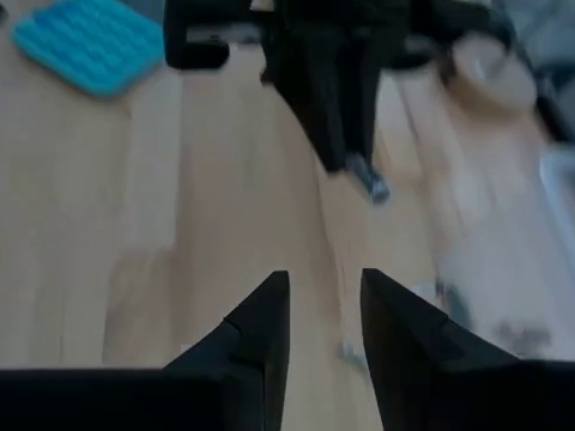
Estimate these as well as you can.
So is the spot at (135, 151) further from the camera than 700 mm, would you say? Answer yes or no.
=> no
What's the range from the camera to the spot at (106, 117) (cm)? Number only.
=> 36.1
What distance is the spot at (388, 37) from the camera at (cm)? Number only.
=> 22.0
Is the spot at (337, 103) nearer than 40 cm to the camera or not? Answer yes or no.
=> yes
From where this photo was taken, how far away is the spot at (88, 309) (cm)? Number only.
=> 27.6
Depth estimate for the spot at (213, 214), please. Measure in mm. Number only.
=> 345
